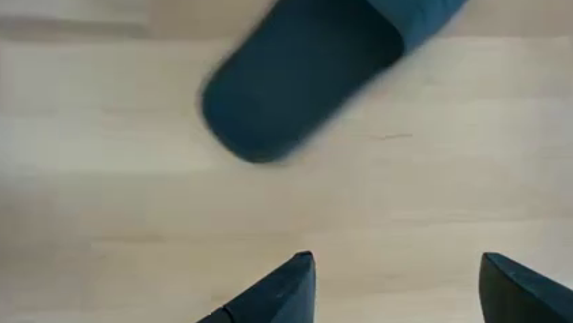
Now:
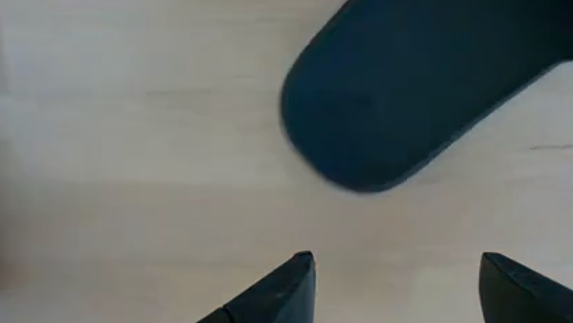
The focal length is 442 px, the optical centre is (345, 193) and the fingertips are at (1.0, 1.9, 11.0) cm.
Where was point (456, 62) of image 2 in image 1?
[314, 70]
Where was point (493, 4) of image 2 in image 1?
[332, 35]
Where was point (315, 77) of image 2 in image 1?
[224, 82]
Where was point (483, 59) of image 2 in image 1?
[331, 68]
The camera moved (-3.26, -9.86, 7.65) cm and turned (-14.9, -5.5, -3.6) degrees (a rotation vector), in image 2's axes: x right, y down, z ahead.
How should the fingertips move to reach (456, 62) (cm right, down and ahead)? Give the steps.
In image 1: (314, 70)
Lens distortion: small
With the camera's turn undone = (314, 70) rotated by (14.9, 5.5, 3.6) degrees = (368, -67)
Parallax in y = -67 - 62 = -129 px
Pixels from centre = -67 - 193 = -260 px
Depth = (focal length * move down - pixels from centre * move ahead) / parallax = (442 * (-9.86) - (-260) * 7.65) / (-129) = (-4358.12 - (-1989)) / (-129) = -2369.12 / (-129) = 18.4 cm
Right of the camera = (x - centre x) * depth / focal length = (456 - 345) * 18.4 / 442 = 4.6 cm
Down from the camera = (y - centre y) * depth / focal length = (62 - 193) * 18.4 / 442 = -5.5 cm
Offset = (right, down, depth) - fingertips = (4.6, -5.5, 18.4) - (1.0, 1.9, 11.0) = (3.6, -7.4, 7.4) cm
Would closing now pinch that exact spot? no
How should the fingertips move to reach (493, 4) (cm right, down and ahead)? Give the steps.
In image 1: (332, 35)
Lens distortion: small
With the camera's turn undone = (332, 35) rotated by (14.9, 5.5, 3.6) degrees = (391, -112)
Parallax in y = -112 - 4 = -116 px
Pixels from centre = -112 - 193 = -305 px
Depth = (focal length * move down - pixels from centre * move ahead) / parallax = (442 * (-9.86) - (-305) * 7.65) / (-116) = (-4358.12 - (-2333.25)) / (-116) = -2024.87 / (-116) = 17.5 cm
Right of the camera = (x - centre x) * depth / focal length = (493 - 345) * 17.5 / 442 = 5.9 cm
Down from the camera = (y - centre y) * depth / focal length = (4 - 193) * 17.5 / 442 = -7.5 cm
Offset = (right, down, depth) - fingertips = (5.9, -7.5, 17.5) - (1.0, 1.9, 11.0) = (4.9, -9.4, 6.5) cm
Would closing now pinch that exact spot? no
